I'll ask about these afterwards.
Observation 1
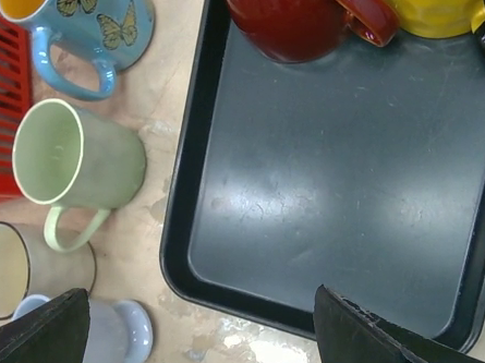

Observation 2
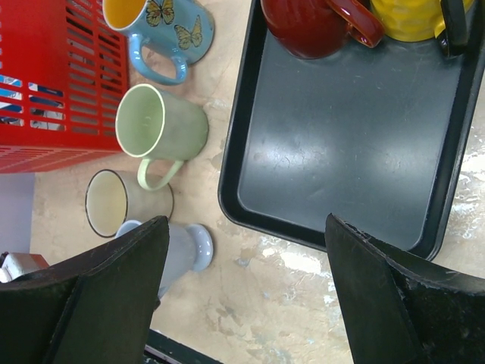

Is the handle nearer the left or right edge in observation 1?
left
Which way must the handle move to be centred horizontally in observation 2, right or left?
right
